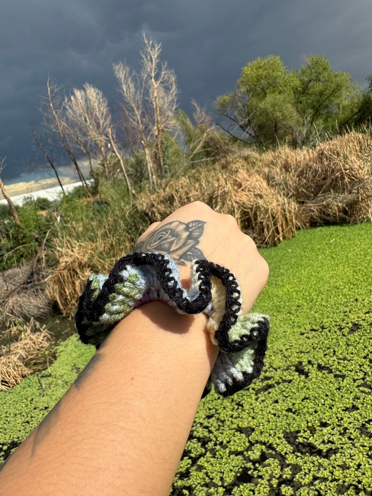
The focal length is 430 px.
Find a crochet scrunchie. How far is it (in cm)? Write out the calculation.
Pixel: (198, 298)
Endpoints: (88, 278), (265, 343)
Size in the image = sqrt((265 - 88)**2 + (343 - 278)**2) = 189 px
Real size ~ 11.5 cm
Distance from the camera = focal length * real size / size in the image = 430 * 11.5 / 189 = 26.2 cm
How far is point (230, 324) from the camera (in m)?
0.250
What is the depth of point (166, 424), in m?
0.206
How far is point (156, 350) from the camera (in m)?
0.225
